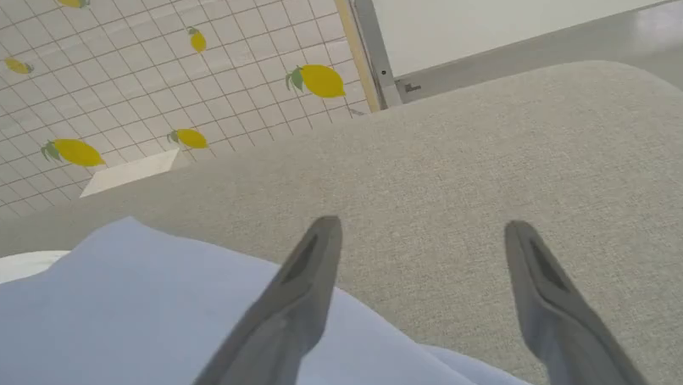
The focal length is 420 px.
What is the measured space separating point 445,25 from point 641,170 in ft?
2.83

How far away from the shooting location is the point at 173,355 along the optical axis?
0.26 m

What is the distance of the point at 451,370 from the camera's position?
211mm

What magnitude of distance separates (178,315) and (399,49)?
95.9 cm

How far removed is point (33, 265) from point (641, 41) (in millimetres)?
1365

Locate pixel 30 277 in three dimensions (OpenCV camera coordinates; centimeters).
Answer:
(-22.9, 6.3, 34.4)

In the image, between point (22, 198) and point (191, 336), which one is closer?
point (191, 336)

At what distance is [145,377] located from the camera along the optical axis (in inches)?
9.98

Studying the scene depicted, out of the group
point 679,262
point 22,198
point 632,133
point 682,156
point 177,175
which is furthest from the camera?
point 22,198

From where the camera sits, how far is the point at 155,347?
0.874 feet

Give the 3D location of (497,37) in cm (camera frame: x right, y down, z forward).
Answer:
(41.8, -41.5, 106.4)

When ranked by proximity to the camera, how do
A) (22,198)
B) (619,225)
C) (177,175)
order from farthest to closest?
(22,198) → (177,175) → (619,225)

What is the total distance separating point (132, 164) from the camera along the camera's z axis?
3.521 feet

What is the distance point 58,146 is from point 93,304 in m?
0.90

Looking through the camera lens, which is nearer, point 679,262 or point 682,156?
point 679,262

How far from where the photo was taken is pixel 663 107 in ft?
1.11

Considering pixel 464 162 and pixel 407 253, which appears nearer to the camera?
pixel 407 253

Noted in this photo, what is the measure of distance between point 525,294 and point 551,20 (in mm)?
1185

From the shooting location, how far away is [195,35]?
0.89 m

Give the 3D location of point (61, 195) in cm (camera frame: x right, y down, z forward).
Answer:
(-68.0, 0.7, 113.4)

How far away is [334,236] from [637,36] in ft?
4.47

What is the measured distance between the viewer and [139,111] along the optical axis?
995mm

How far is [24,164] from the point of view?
42.46 inches
